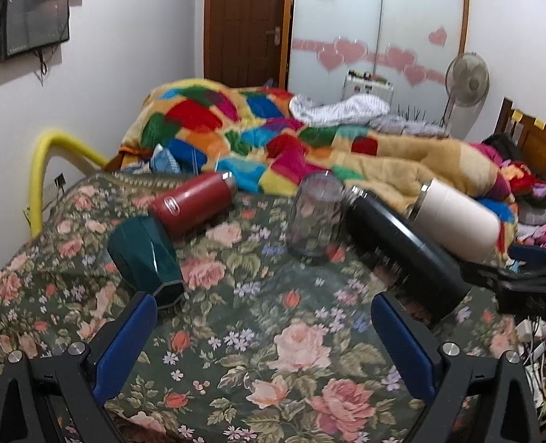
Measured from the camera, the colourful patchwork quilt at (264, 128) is 32.9 inches away.
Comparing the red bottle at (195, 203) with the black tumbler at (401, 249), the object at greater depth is the red bottle.
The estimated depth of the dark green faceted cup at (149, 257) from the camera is 8.9 inches.
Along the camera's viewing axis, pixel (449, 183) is 23.4 inches out.
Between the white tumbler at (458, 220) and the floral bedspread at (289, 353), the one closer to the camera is the floral bedspread.
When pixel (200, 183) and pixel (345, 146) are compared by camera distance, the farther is pixel (345, 146).
